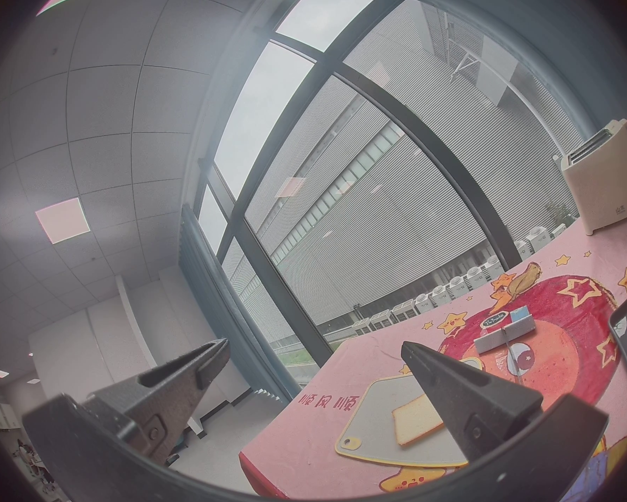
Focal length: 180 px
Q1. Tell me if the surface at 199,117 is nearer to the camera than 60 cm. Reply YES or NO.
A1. NO

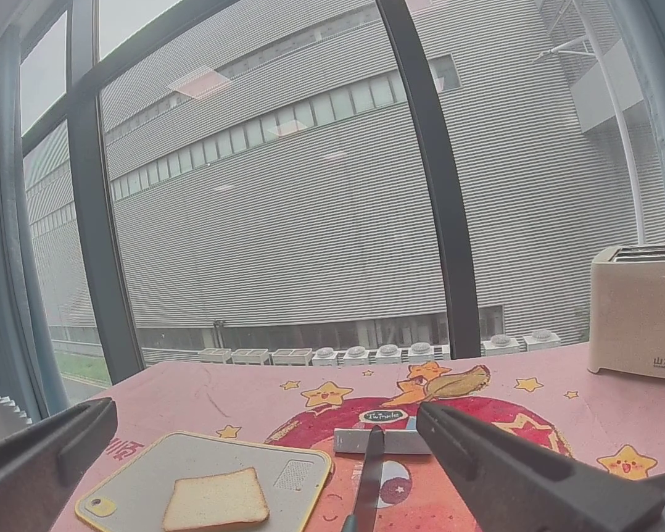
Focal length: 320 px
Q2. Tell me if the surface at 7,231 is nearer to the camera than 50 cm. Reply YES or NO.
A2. NO

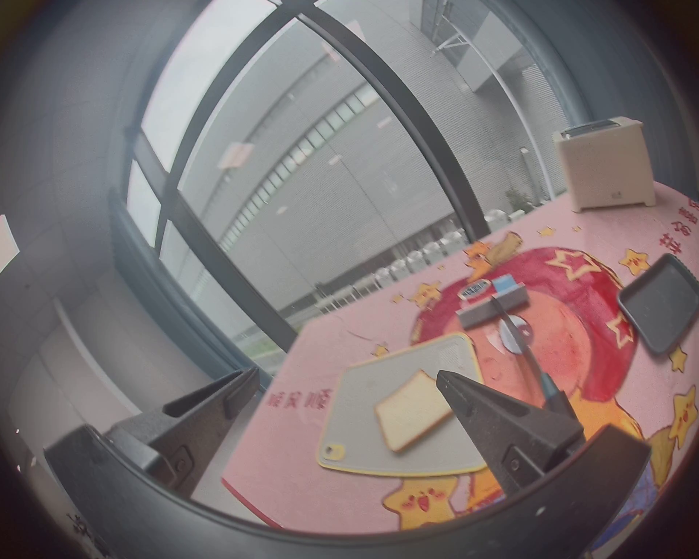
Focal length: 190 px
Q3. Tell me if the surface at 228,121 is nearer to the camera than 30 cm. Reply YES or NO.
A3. NO

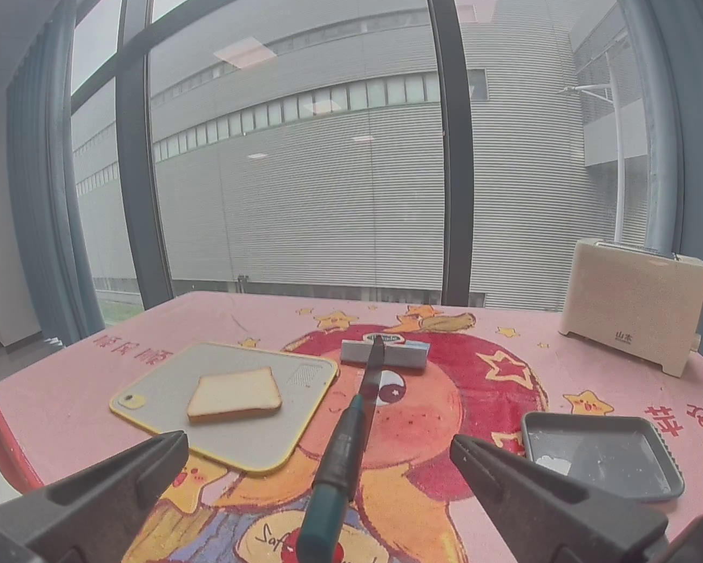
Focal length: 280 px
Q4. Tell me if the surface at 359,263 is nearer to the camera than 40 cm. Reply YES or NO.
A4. NO

